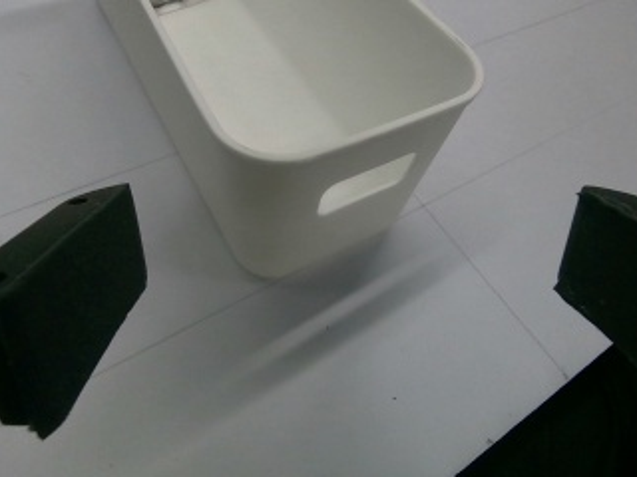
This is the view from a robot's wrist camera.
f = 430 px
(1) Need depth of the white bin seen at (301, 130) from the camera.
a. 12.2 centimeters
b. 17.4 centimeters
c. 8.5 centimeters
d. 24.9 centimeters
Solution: d
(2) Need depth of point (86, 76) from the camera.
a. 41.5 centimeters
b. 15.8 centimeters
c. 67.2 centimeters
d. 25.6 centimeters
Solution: d
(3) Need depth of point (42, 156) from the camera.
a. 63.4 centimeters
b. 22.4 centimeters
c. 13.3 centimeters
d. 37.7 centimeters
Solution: b
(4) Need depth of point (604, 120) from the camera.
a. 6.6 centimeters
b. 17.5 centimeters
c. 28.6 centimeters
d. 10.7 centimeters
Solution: c
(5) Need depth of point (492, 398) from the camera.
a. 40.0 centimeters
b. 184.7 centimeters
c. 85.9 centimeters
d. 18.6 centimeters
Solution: d
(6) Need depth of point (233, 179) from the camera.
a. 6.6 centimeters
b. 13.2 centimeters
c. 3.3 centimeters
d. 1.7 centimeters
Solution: b
